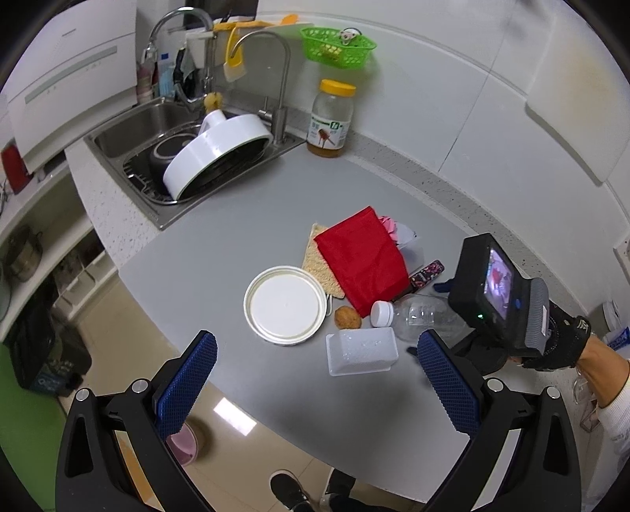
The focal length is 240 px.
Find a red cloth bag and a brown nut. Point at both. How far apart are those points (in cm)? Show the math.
Red cloth bag: at (359, 251), depth: about 31.3 cm
Brown nut: at (346, 319), depth: about 28.9 cm
Difference across the image: about 8.6 cm
Depth difference = 31.3 - 28.9 = 2.4 cm
Straight-line distance = sqrt(difference across the image^2 + depth difference^2) = sqrt(8.6^2 + 2.4^2) = 8.9 cm
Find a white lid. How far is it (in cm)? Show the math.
Pixel: (381, 315)
Edge pixels: (381, 301), (381, 327)
Apparent size = 327 - 301 = 26 px
True size: about 3.1 cm
Distance from the camera = focal length * true size / apparent size = 240 * 3.1 / 26 = 28.6 cm
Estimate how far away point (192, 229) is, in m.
0.336
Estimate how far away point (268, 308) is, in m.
0.278
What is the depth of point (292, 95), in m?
0.525
